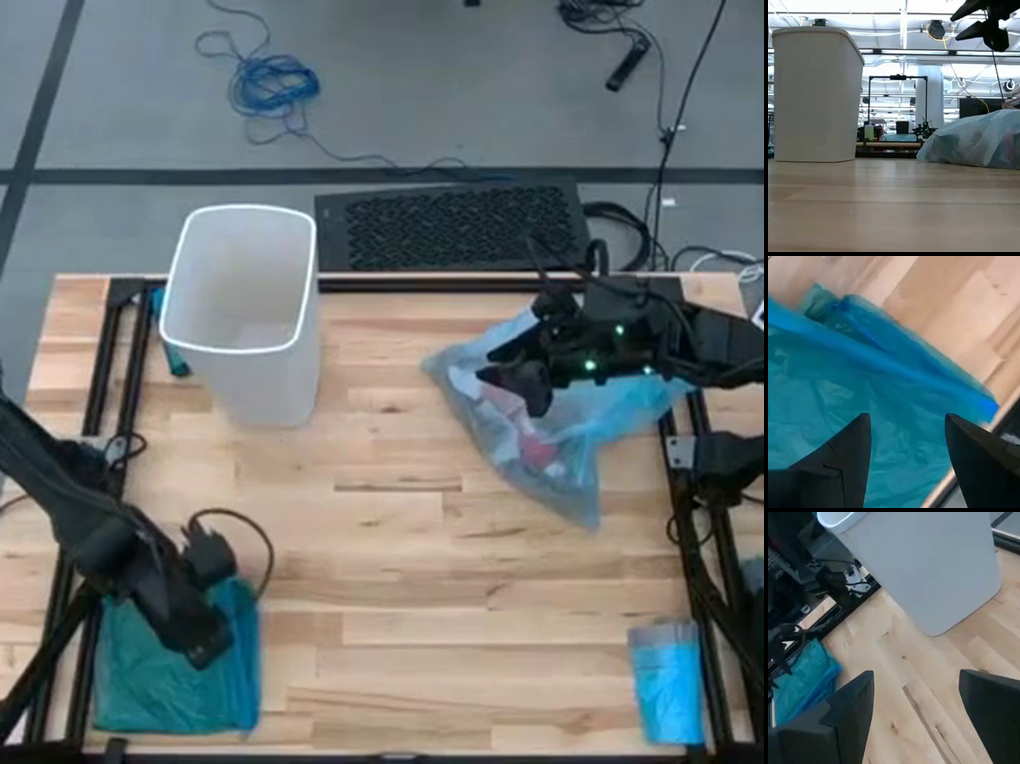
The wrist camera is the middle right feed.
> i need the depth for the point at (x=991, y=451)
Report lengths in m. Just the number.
0.068
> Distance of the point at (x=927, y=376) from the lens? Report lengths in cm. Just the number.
19.8
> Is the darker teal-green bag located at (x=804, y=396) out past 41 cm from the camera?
No
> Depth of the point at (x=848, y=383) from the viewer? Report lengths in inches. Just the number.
7.3
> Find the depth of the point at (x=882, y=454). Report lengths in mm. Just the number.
218
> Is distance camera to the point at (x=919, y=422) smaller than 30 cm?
Yes
